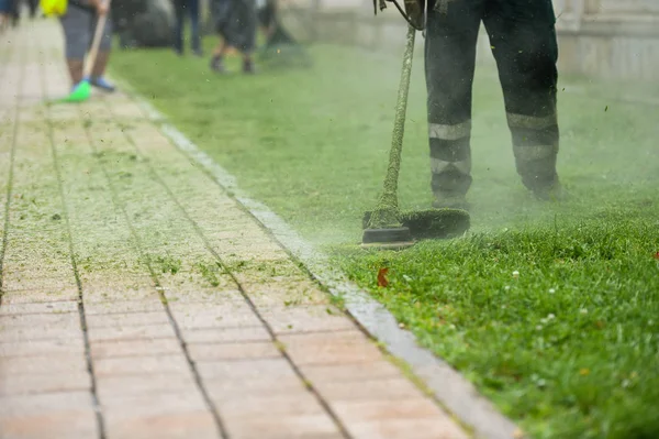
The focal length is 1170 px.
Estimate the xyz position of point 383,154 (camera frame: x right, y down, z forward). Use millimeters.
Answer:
(389, -464, 8367)

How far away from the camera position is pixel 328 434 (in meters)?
3.04

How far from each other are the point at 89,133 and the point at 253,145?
1.57 m

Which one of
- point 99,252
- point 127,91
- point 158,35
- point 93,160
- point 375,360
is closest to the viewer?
point 375,360

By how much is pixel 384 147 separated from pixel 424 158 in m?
0.78

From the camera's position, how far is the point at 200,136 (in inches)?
375

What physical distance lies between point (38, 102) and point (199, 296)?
8.38 meters

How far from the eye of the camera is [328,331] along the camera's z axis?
3957 millimetres

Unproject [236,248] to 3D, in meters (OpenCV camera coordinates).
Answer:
(-0.42, 0.13, 5.33)

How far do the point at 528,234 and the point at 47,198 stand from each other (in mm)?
3006

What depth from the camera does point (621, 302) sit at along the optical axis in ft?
13.5

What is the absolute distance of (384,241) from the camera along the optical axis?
208 inches

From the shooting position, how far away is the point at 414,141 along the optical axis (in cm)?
897

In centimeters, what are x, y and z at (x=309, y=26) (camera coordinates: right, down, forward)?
(-43, -406, 2467)

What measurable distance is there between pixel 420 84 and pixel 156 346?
10.1 m

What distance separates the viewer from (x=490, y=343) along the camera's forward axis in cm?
368

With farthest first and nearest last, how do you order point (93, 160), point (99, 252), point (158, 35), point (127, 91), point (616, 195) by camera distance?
1. point (158, 35)
2. point (127, 91)
3. point (93, 160)
4. point (616, 195)
5. point (99, 252)

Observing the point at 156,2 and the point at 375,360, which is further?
the point at 156,2

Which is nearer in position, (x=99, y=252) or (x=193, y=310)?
(x=193, y=310)

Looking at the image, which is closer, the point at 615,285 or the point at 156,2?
the point at 615,285

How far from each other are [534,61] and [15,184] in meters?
3.31

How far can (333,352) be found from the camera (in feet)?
12.2

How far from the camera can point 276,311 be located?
4.21 meters
